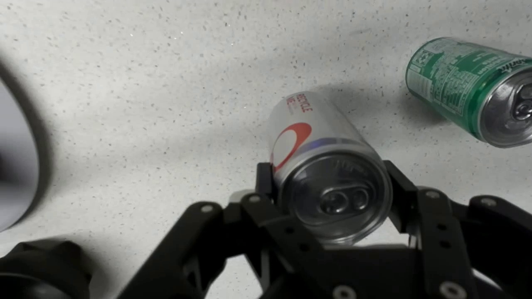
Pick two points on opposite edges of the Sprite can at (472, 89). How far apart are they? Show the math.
Real size ≈ 6.0 cm
Edges: (463, 128), (483, 46)
Size in the image = √((483 − 463)² + (128 − 46)²) = 84 px
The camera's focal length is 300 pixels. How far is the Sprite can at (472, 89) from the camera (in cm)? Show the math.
Depth = focal length × real size / size in the image = 300 × 6.0 / 84 = 21.4 cm
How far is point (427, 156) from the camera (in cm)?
32.4
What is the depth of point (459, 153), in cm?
32.4
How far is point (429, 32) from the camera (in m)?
0.261
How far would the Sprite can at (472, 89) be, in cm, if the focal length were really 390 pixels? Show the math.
Depth = focal length × real size / size in the image = 390 × 6.0 / 84 = 27.9 cm
